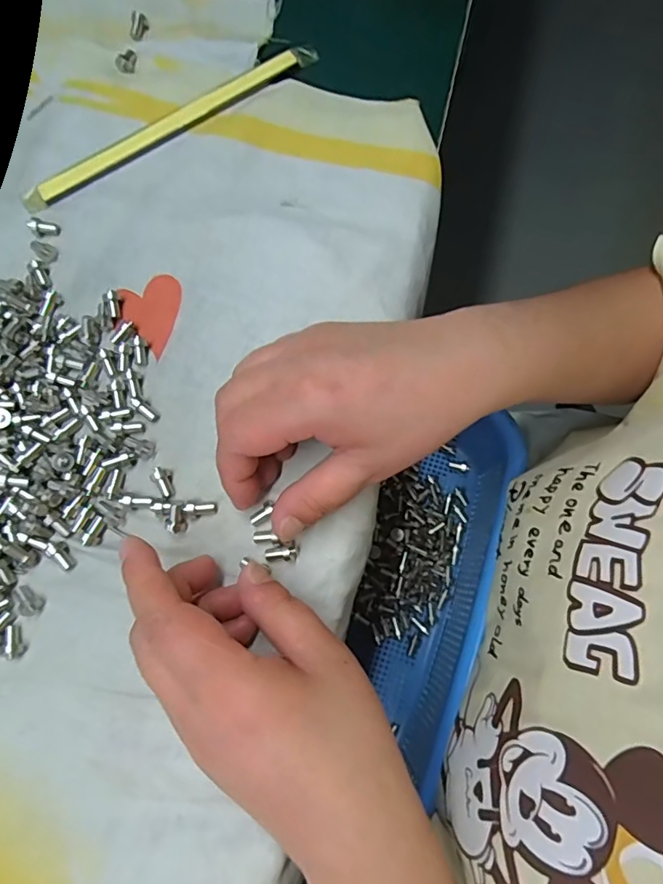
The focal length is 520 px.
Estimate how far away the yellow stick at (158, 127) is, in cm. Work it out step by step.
Endpoints: (26, 204), (311, 49)
Physical size ~ 19.6 cm
Apparent size = sqrt((311 - 26)**2 + (204 - 49)**2) = 324 px
Depth = focal length * physical size / apparent size = 520 * 19.6 / 324 = 31.5 cm
